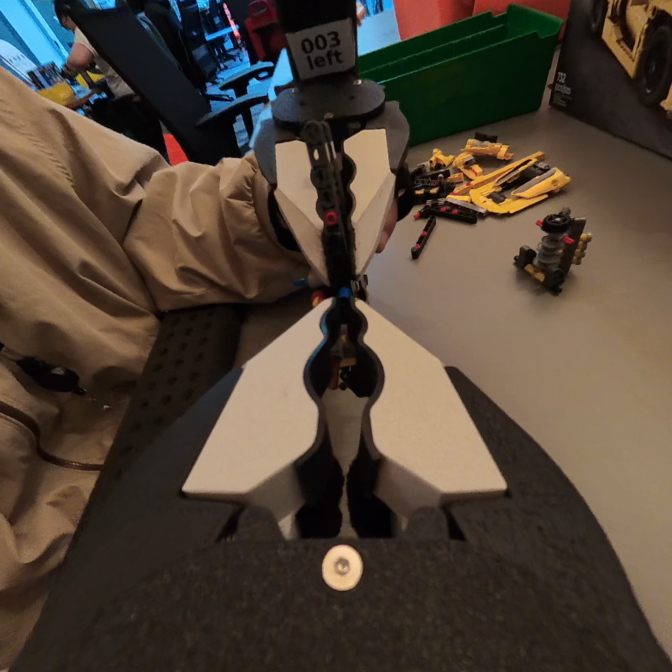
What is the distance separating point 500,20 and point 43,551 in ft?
3.07

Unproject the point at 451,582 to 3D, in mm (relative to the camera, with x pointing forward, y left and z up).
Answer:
(47, -17, -36)

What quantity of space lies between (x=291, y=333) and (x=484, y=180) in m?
0.42

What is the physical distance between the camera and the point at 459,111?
51.0 cm

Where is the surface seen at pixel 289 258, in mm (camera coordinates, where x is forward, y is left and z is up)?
(354, 48, 81)

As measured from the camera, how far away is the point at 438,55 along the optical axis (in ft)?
1.99

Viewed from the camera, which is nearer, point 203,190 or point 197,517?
point 197,517

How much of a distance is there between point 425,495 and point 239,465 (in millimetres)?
38

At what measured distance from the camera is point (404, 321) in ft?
1.04

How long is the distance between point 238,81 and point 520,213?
146.9 cm

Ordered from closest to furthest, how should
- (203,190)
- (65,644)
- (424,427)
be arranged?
(65,644)
(424,427)
(203,190)

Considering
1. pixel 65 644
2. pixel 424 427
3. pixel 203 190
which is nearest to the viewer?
pixel 65 644

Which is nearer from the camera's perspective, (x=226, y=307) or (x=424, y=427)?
(x=424, y=427)

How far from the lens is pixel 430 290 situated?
33.5cm

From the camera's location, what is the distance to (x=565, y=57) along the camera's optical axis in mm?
448

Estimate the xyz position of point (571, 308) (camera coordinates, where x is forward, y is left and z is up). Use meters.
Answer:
(0.275, -0.200, 0.023)

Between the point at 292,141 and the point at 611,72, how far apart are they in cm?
45.2

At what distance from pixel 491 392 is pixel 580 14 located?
51.2cm

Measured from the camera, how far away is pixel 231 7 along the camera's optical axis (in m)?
2.49

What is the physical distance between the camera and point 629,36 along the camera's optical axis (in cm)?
35.9

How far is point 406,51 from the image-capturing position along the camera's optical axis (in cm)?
61.3

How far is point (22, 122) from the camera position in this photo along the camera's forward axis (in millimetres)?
313

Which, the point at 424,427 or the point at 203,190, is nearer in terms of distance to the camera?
the point at 424,427
